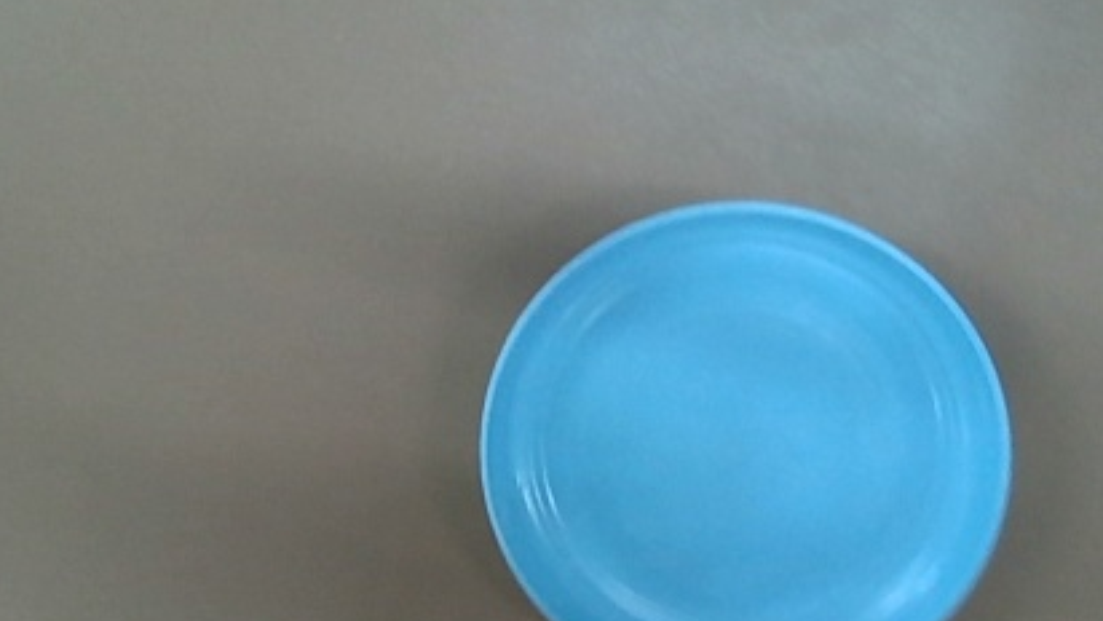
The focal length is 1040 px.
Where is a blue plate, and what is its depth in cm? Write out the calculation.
Location: (745, 437)
Edge pixels: (483, 453), (1010, 453)
Size in the image = 1010 - 483 = 527 px
Real size: about 19.5 cm
Depth = focal length * real size / size in the image = 1040 * 19.5 / 527 = 38.5 cm
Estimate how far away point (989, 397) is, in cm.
36.6
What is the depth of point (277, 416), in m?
0.447
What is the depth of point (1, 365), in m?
0.464
